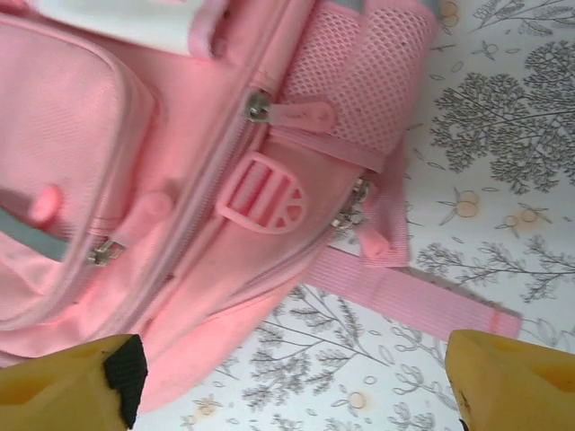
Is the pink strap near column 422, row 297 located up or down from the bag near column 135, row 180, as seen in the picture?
down
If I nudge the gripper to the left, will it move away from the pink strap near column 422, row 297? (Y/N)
Y
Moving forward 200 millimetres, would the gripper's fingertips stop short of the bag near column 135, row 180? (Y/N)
N
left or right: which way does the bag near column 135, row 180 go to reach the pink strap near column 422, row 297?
right
